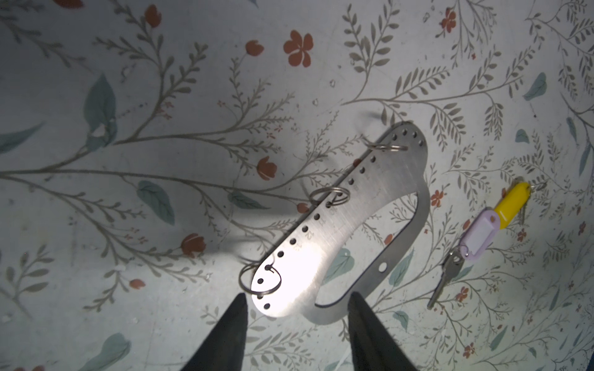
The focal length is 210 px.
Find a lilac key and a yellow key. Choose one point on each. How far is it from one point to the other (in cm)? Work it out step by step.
Lilac key: at (477, 238), depth ~ 18.2 cm
Yellow key: at (512, 202), depth ~ 18.9 cm
Gap across the image ~ 4.7 cm
Depth gap = 18.9 - 18.2 = 0.7 cm
Straight-line distance = sqrt(gap across the image**2 + depth gap**2) = sqrt(4.7**2 + 0.7**2) = 4.8 cm
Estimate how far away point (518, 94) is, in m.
0.17
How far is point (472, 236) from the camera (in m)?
0.18
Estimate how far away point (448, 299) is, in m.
0.19
